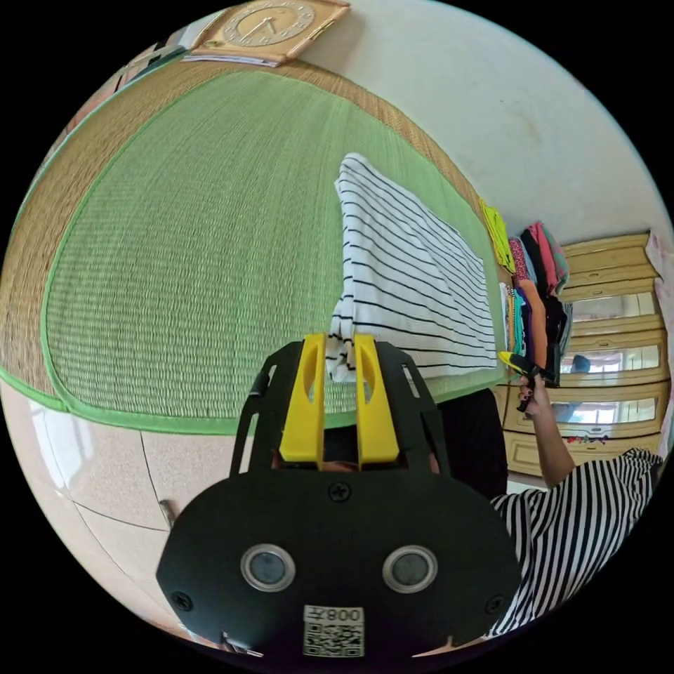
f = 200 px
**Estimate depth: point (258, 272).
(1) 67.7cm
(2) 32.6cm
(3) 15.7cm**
(3) 15.7cm

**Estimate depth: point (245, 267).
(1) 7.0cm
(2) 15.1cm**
(2) 15.1cm

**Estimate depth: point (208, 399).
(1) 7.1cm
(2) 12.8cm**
(2) 12.8cm

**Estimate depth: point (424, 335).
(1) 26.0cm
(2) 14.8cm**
(1) 26.0cm

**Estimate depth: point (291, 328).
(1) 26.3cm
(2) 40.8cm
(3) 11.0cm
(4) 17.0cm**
(4) 17.0cm

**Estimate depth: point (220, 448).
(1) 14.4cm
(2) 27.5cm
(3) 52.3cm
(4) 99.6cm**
(3) 52.3cm

